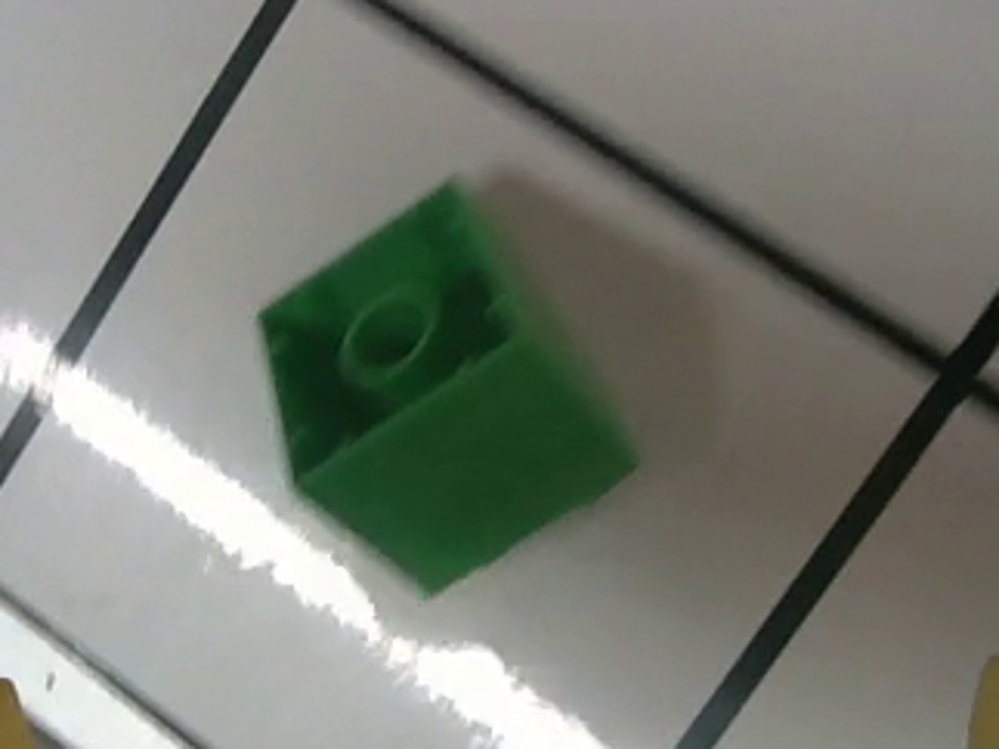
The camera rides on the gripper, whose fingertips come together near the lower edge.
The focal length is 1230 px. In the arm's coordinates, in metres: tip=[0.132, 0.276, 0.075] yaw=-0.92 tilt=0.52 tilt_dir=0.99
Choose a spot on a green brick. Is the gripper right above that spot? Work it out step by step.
Green brick: pixel (450, 425)
Where the gripper would land: (584, 561)
Error right in the picture ≈ -0.011 m
Error up in the picture ≈ 0.020 m
Picture right, in the arm's axes = (cos(yaw), sin(yaw)) = (cos(-0.92), sin(-0.92)) = (0.606, -0.796)
Picture up, in the arm's axes = (-sin(yaw), cos(yaw)) = (0.796, 0.606)
Move = error right · picture right + error up · picture up = -0.011 · (0.606, -0.796) + 0.020 · (0.796, 0.606) = (0.009, 0.021) m
Target = tip + move = (0.132, 0.276) + (0.009, 0.021) = (0.141, 0.297) m
Distance to move = √(0.009² + 0.021²) = 0.023 m
Lined up (within 0.02 m)? 0.023 ≥ 0.02, so no
